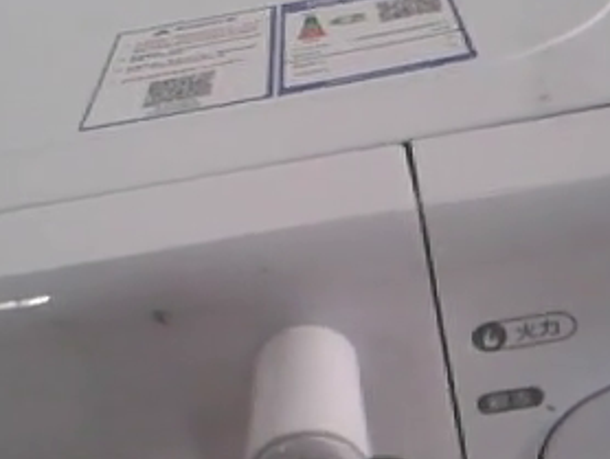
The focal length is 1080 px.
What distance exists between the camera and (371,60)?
0.256 meters

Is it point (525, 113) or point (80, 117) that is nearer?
point (525, 113)

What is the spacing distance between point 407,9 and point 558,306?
11.1cm

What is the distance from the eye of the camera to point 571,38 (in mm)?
241

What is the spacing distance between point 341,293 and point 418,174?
0.088 feet

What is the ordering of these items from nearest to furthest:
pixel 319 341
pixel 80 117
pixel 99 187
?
pixel 319 341 < pixel 99 187 < pixel 80 117

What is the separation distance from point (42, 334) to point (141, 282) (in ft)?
0.075

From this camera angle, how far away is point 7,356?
20.9 cm

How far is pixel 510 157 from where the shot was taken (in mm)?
201

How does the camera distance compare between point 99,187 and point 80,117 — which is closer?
point 99,187

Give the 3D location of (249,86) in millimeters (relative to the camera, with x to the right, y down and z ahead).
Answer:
(-13, -34, 257)

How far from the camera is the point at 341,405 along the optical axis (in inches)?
7.27

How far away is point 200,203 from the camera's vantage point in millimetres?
212

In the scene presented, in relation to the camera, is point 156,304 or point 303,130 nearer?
point 156,304

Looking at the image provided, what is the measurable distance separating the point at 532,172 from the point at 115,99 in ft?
0.383

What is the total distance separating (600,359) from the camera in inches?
8.05

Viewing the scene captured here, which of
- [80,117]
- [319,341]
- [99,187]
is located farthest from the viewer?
[80,117]

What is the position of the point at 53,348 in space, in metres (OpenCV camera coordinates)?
(-0.048, 0.023, 0.208)

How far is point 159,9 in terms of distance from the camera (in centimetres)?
33.0

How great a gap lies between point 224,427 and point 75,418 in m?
0.029

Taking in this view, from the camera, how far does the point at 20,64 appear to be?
311 mm

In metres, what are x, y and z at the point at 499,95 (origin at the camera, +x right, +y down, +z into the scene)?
(0.040, -0.028, 0.224)
